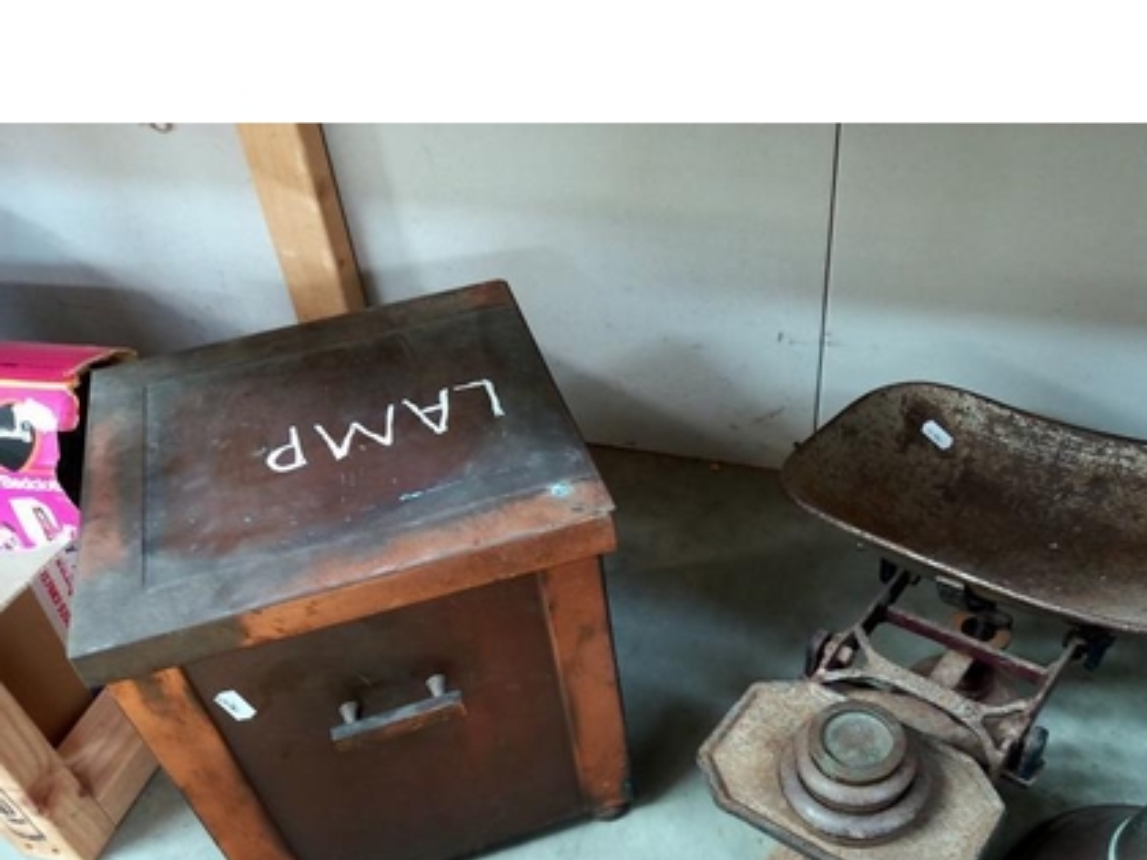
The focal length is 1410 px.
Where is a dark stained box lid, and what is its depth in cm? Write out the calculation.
Location: (320, 479)
Edges: (80, 555), (566, 413)
Size in the image = sqrt((566 - 80)**2 + (555 - 413)**2) = 506 px
Real size ~ 29.5 cm
Distance = focal length * real size / size in the image = 1410 * 29.5 / 506 = 82.2 cm
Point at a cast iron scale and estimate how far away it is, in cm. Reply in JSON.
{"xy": [979, 700], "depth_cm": 98.1}
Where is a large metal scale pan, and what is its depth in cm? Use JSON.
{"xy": [1044, 509], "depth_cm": 100.7}
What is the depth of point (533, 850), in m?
0.99
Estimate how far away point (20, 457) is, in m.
1.02
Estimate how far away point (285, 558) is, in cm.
77.5
